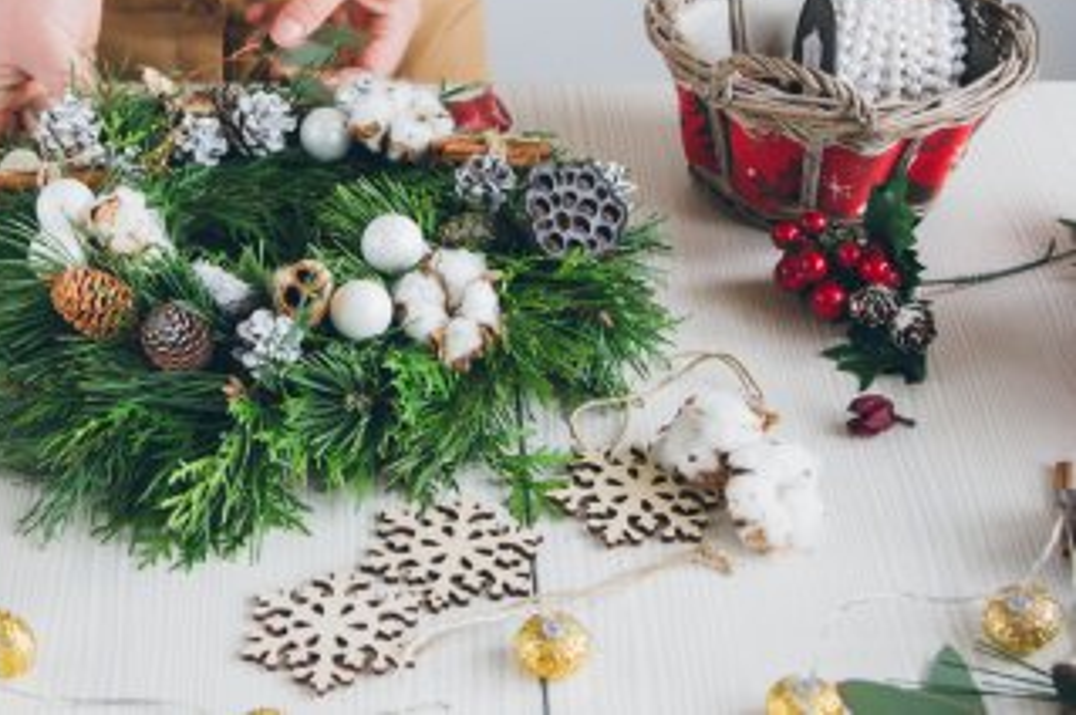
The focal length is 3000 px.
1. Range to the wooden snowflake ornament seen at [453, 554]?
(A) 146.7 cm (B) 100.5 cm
A
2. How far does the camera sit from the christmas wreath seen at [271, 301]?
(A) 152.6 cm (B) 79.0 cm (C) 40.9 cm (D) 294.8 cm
A
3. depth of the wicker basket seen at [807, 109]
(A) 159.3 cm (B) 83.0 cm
A
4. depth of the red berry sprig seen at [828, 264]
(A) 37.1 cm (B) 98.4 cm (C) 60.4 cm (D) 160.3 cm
D
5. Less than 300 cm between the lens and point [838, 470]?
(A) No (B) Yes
B
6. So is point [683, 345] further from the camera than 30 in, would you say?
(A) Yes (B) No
A
